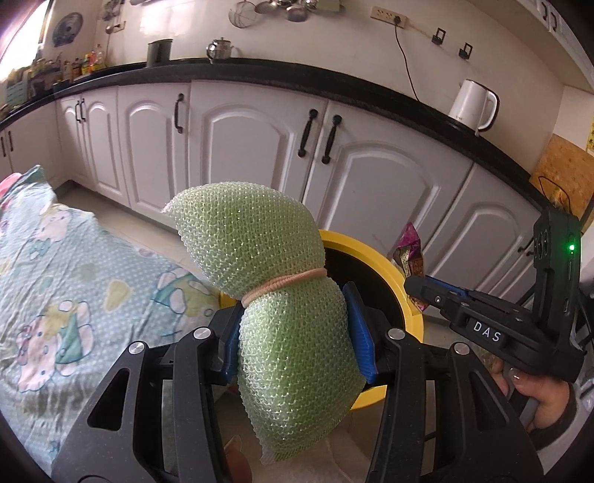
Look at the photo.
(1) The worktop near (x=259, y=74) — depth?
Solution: Approximately 439 mm
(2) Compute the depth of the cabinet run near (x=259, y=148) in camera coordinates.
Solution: Approximately 575 mm
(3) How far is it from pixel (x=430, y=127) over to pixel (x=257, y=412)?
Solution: Approximately 562 mm
